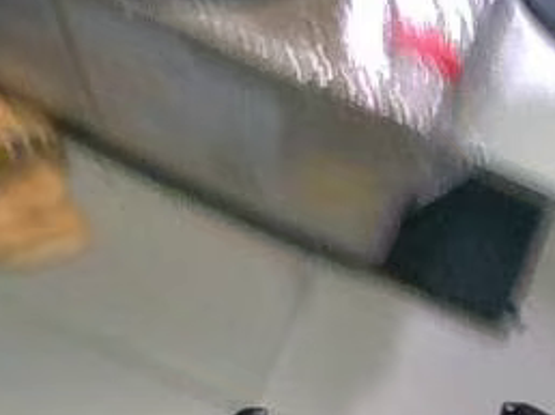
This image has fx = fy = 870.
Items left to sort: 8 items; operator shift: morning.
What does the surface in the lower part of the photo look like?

It is a pale grey, smooth surface with faint lines across it.

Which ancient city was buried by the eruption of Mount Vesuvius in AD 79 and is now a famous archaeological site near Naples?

The city was Pompeii.

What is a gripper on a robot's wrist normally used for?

Grasping and moving objects

Need depth of the spot seen at (231, 44) from the camera. Answer in millimetres. Answer in a sentence.

The estimated depth of the spot seen at (231, 44) from the camera is 546 mm.

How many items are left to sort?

8 items

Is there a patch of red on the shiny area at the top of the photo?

Yes, a patch of red is visible on the shiny area.

